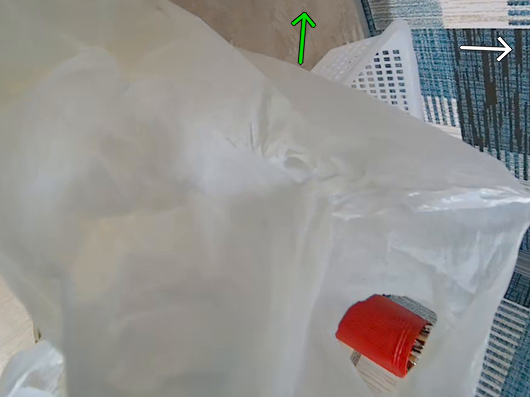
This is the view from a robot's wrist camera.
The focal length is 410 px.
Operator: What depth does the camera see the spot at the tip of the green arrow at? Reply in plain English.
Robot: Maybe 21.1 inches.
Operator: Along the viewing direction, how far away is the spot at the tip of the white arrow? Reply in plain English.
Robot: Estimated at 23.6 inches.
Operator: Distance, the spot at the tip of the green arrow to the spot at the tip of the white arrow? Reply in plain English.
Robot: They're about 12.1 inches apart.
